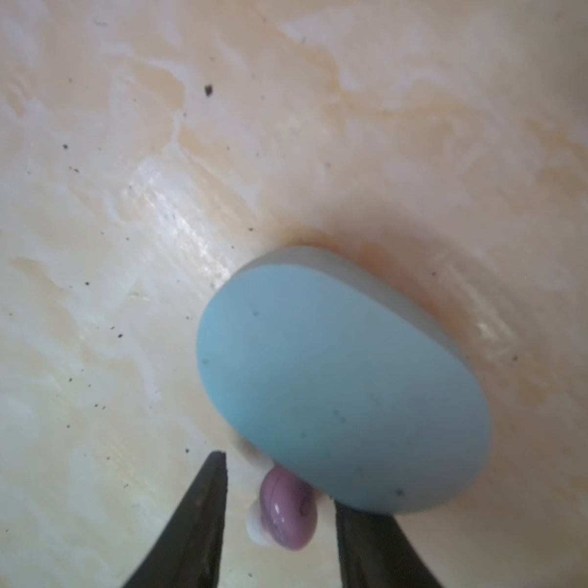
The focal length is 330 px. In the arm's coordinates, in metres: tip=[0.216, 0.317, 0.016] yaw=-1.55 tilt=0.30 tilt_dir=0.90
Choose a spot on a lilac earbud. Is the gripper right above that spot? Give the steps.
Lilac earbud: at (285, 513)
Spot straight below the gripper: (278, 471)
Offset right in the image ≈ 0.003 m
Offset up in the image ≈ -0.007 m
Image right, in the arm's axes = (cos(yaw), sin(yaw)) = (cos(-1.55), sin(-1.55)) = (0.021, -1.000)
Image up, in the arm's axes = (-sin(yaw), cos(yaw)) = (1.000, 0.021)
Move = offset right × image right + offset up × image up = 0.003 × (0.021, -1.000) + (-0.007) × (1.000, 0.021) = (-0.007, -0.003) m
Goal = tip + move = (0.216, 0.317) + (-0.007, -0.003) = (0.209, 0.314) m
Length of the move = √((-0.007)² + (-0.003)²) = 0.008 m
Lined up (within 0.02 m)? 0.008 < 0.02, so yes
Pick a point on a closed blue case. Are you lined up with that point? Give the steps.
Closed blue case: at (342, 382)
Spot straight below the gripper: (278, 471)
Offset right in the image ≈ 0.017 m
Offset up in the image ≈ 0.041 m
Image right, in the arm's axes = (cos(yaw), sin(yaw)) = (cos(-1.55), sin(-1.55)) = (0.021, -1.000)
Image up, in the arm's axes = (-sin(yaw), cos(yaw)) = (1.000, 0.021)
Move = offset right × image right + offset up × image up = 0.017 × (0.021, -1.000) + 0.041 × (1.000, 0.021) = (0.041, -0.016) m
Goal = tip + move = (0.216, 0.317) + (0.041, -0.016) = (0.257, 0.301) m
Length of the move = √(0.041² + (-0.016)²) = 0.044 m
Lined up (within 0.02 m)? 0.044 ≥ 0.02, so no
